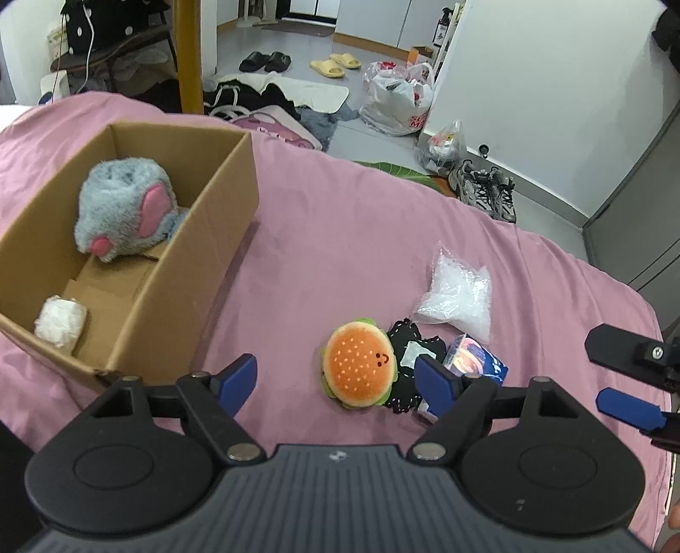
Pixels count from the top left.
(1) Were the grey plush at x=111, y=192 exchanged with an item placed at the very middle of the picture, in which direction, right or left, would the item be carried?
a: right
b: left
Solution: b
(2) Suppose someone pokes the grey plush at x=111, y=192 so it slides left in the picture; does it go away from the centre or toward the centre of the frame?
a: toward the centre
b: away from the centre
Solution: b
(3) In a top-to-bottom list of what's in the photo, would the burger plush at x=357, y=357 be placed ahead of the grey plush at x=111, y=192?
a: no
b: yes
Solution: a
